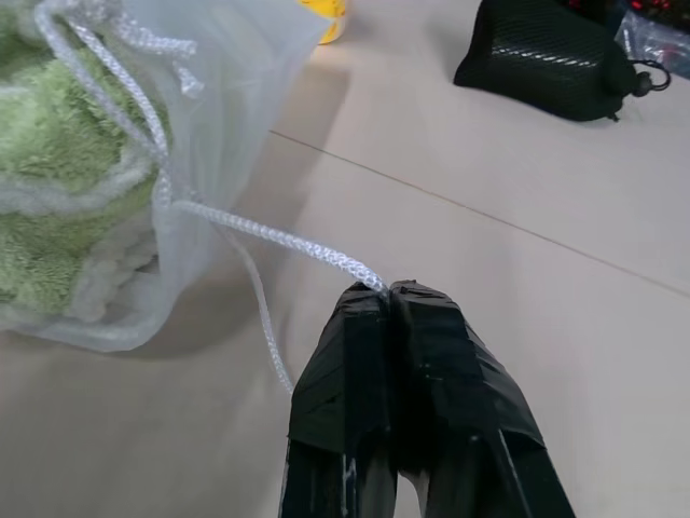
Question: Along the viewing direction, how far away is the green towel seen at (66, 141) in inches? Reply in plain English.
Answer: The camera sees the green towel seen at (66, 141) at a depth of 4.4 inches.

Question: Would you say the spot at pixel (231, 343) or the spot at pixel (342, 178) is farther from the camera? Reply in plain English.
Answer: Ranking the spot at pixel (231, 343) and the spot at pixel (342, 178) by depth, the farther comes out as the spot at pixel (342, 178).

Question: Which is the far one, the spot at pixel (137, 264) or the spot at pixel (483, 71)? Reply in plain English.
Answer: Between the spot at pixel (137, 264) and the spot at pixel (483, 71), the object deeper in the scene is the spot at pixel (483, 71).

